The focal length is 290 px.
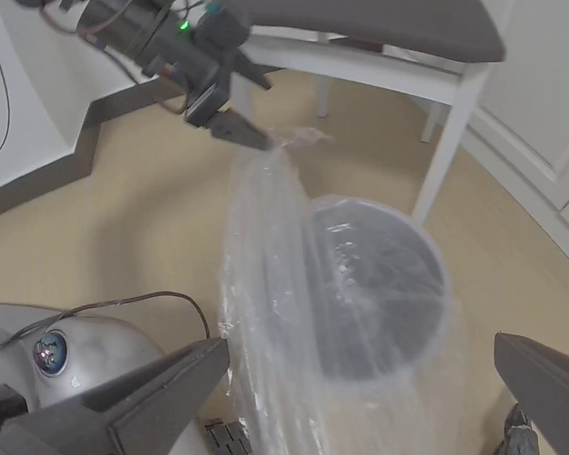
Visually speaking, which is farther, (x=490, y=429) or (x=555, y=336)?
(x=555, y=336)

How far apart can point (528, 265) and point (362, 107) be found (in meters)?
0.679

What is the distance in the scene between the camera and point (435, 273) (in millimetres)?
303

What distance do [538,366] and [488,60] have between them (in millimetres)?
308

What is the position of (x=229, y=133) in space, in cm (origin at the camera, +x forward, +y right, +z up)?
(26.1, -5.2, 8.4)

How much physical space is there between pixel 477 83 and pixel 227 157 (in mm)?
658

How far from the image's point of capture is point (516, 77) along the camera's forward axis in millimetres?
446

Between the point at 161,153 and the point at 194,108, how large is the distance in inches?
26.48

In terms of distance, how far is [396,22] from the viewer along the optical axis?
0.244m

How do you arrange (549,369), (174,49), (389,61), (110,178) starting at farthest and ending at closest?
(110,178), (389,61), (174,49), (549,369)

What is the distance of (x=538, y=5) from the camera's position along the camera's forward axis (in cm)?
31.8

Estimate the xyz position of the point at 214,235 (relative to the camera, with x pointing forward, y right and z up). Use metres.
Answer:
(0.654, -0.156, -0.019)

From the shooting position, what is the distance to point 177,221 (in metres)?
0.688

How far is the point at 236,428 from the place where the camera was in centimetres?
36.4

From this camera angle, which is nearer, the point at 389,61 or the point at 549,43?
the point at 389,61

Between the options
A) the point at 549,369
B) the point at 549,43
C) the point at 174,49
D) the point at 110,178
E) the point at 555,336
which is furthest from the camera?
the point at 110,178

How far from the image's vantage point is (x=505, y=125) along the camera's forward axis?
536mm

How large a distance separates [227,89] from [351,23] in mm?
158

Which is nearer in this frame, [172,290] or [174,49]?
[174,49]

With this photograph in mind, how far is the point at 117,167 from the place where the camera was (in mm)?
826

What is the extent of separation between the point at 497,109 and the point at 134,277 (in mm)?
929

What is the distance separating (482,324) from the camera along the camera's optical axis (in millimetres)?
459

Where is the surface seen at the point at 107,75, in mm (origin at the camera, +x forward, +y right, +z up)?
(855, -627, 483)
